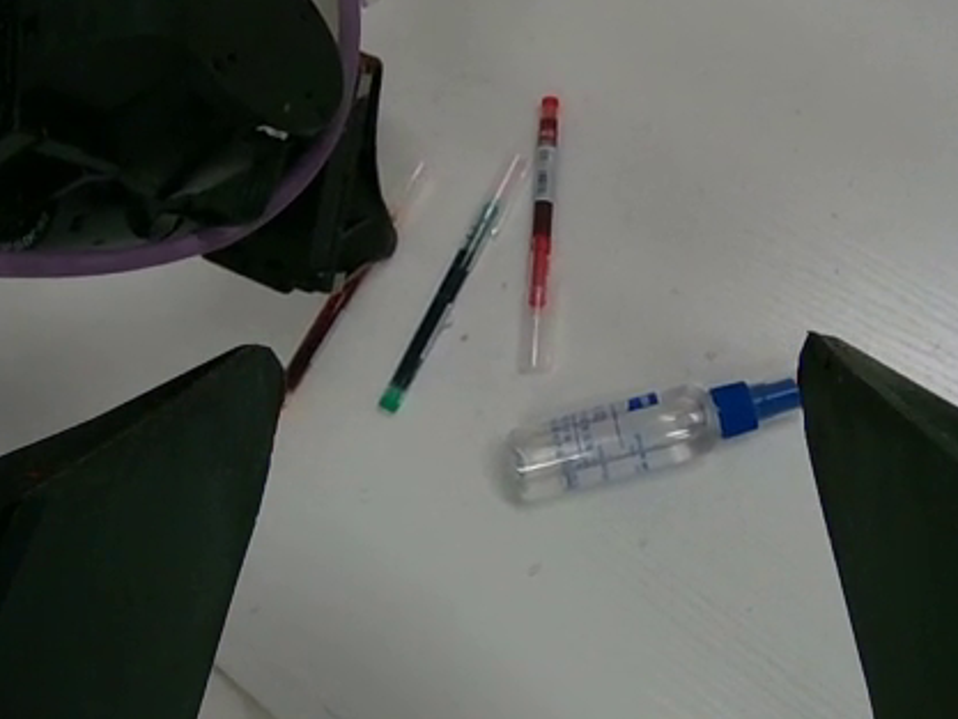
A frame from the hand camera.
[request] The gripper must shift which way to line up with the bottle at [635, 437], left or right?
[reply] right
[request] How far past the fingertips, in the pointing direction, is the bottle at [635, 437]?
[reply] 4.0 inches
